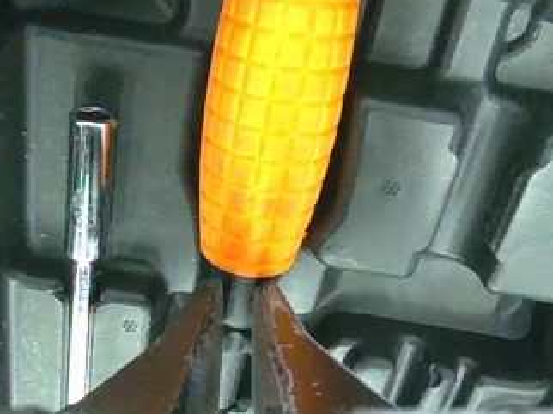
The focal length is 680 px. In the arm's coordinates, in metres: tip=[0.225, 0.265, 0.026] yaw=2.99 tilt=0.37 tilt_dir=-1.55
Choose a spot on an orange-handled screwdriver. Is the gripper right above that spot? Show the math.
Orange-handled screwdriver: pixel (280, 62)
Going straight down, the gripper lands at: (244, 236)
Offset right in the picture ≈ 0.009 m
Offset up in the picture ≈ 0.055 m
Picture right, in the arm's axes = (cos(yaw), sin(yaw)) = (cos(2.99), sin(2.99)) = (-0.989, 0.151)
Picture up, in the arm's axes = (-sin(yaw), cos(yaw)) = (-0.151, -0.989)
Move = offset right * picture right + offset up * picture up = 0.009 * (-0.989, 0.151) + 0.055 * (-0.151, -0.989) = (-0.017, -0.053) m
Goal = tip + move = (0.225, 0.265) + (-0.017, -0.053) = (0.208, 0.212) m
Length of the move = sqrt((-0.017)^2 + (-0.053)^2) = 0.056 m
Lined up (within 0.02 m)? 0.056 >= 0.02, so no
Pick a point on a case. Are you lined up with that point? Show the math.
Case: pixel (536, 122)
Going straight down, the gripper lands at: (244, 236)
Offset right in the picture ≈ 0.061 m
Offset up in the picture ≈ 0.038 m
Picture right, in the arm's axes = (cos(yaw), sin(yaw)) = (cos(2.99), sin(2.99)) = (-0.989, 0.151)
Picture up, in the arm's axes = (-sin(yaw), cos(yaw)) = (-0.151, -0.989)
Move = offset right * picture right + offset up * picture up = 0.061 * (-0.989, 0.151) + 0.038 * (-0.151, -0.989) = (-0.066, -0.028) m
Goal = tip + move = (0.225, 0.265) + (-0.066, -0.028) = (0.159, 0.237) m
Length of the move = sqrt((-0.066)^2 + (-0.028)^2) = 0.072 m
Lined up (within 0.02 m)? 0.072 >= 0.02, so no
